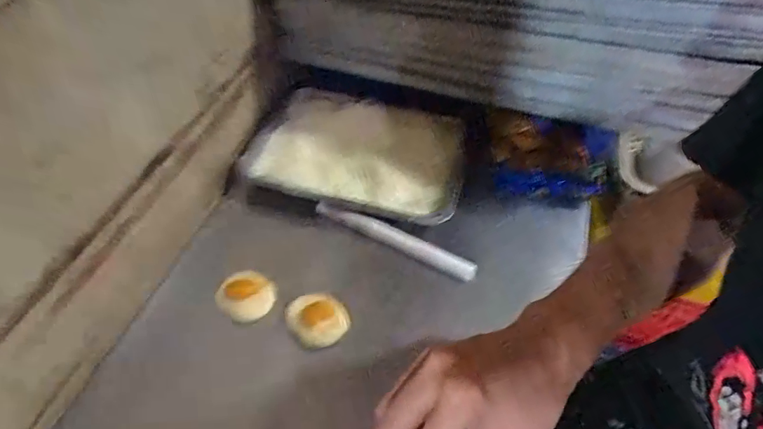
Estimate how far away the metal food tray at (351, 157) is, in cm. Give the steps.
Endpoints: (252, 140), (462, 185)
Physical size ≈ 35.0 cm
Size in pixels = √((462 - 252)² + (185 - 140)²) = 215 px
Focal length ≈ 490 px
Distance from the camera = focal length · physical size / size in pixels = 490 · 35.0 / 215 = 79.8 cm
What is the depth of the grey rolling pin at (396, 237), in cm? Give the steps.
Endpoints: (317, 204), (476, 275)
Physical size ≈ 25.1 cm
Size in pixels = √((476 - 317)² + (275 - 204)²) = 174 px
Distance from the camera = focal length · physical size / size in pixels = 490 · 25.1 / 174 = 70.7 cm
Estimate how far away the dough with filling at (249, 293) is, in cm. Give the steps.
Endpoints: (215, 296), (277, 296)
Physical size ≈ 8.2 cm
Size in pixels = 277 - 215 = 62 px
Distance from the camera = focal length · physical size / size in pixels = 490 · 8.2 / 62 = 64.8 cm
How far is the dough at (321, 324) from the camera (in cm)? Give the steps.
Endpoints: (285, 320), (350, 320)
Physical size ≈ 8.5 cm
Size in pixels = 350 - 285 = 65 px
Distance from the camera = focal length · physical size / size in pixels = 490 · 8.5 / 65 = 64.1 cm
